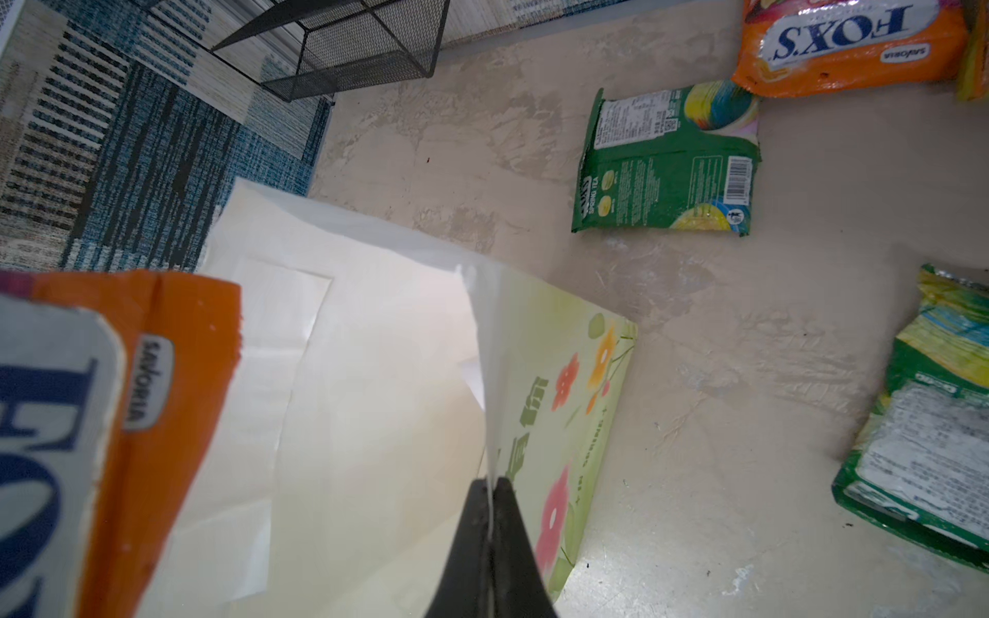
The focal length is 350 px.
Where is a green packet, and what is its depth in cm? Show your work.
Position in the image: (671, 144)
Edge pixels: (665, 228), (668, 90)
Size in the image = √((668 − 665)² + (228 − 90)²) = 138 px
Actual size ≈ 12.1 cm
Depth = focal length × actual size ÷ size in the image = 350 × 12.1 ÷ 138 = 30.7 cm
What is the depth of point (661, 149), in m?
0.306
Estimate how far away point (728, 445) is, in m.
0.267
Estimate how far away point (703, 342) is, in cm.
28.9
